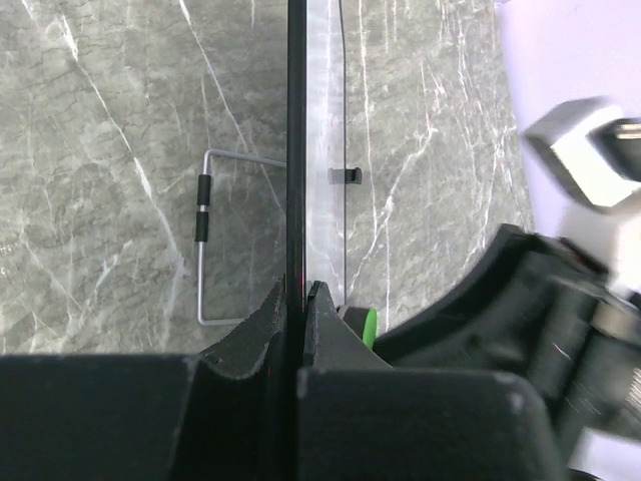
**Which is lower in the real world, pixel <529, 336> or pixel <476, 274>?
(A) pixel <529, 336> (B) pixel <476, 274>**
(B)

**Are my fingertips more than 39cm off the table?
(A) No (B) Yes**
(A)

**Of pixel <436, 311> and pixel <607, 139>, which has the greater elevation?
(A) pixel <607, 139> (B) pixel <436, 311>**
(A)

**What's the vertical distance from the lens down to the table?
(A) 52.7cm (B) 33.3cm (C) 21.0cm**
(B)

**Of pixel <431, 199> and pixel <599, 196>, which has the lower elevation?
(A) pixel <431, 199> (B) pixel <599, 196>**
(A)

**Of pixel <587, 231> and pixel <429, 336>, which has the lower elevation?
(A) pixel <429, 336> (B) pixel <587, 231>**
(A)

